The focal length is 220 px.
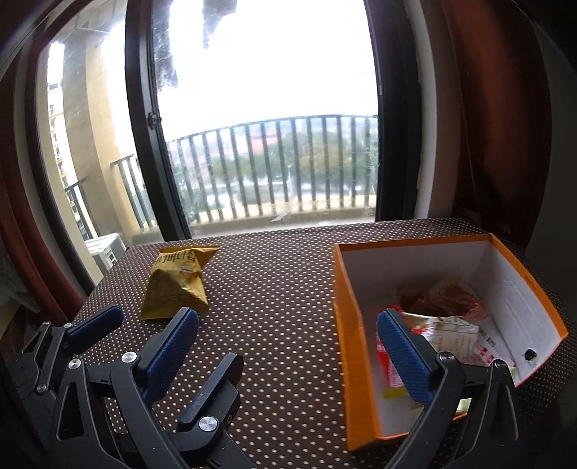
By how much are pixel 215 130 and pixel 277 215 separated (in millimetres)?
353

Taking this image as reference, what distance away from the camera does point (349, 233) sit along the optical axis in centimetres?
51.3

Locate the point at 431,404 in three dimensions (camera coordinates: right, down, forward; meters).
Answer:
(0.043, 0.047, 0.044)

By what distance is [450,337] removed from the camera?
0.529ft

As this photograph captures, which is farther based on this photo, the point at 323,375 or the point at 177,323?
the point at 323,375

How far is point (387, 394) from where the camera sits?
19.9cm

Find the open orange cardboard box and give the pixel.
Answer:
(355, 346)

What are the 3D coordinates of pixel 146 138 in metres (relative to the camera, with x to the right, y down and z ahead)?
(-0.421, -0.326, 0.514)

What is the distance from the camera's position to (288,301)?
354 millimetres

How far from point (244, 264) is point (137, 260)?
322mm

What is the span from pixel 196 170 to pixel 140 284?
413 millimetres

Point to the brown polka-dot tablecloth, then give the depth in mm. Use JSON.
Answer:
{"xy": [274, 289], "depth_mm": 382}

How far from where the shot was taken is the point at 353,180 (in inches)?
27.00

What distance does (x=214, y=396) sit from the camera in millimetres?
77

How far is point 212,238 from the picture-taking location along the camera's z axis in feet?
1.822

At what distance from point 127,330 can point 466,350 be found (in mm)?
499

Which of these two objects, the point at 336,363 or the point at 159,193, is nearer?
the point at 336,363

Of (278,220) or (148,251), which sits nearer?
(148,251)

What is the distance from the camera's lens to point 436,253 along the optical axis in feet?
0.904
